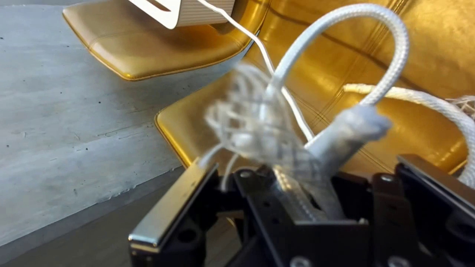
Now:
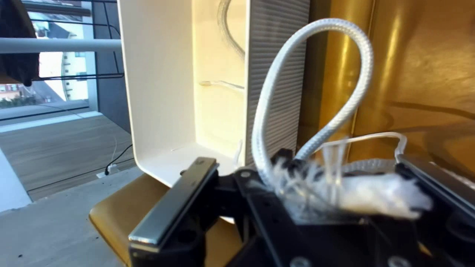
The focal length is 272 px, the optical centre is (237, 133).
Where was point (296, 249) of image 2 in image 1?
on the gripper
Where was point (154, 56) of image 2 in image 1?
out of view
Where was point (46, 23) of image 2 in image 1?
out of view
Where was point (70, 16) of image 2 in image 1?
out of view
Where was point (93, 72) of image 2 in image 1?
out of view
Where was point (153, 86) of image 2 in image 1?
out of view
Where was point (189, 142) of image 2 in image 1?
out of view
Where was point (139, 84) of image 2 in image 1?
out of view
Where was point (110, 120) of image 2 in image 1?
out of view
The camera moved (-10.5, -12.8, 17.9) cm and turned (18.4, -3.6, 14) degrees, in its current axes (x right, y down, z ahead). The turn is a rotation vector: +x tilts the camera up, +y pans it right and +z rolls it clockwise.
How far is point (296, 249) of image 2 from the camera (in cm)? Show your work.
In image 1: it moves with the camera, so can't triangulate
Depth ~ 7.5 cm
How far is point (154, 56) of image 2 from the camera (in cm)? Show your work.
In image 1: out of view, so can't triangulate
Depth ~ 53.7 cm
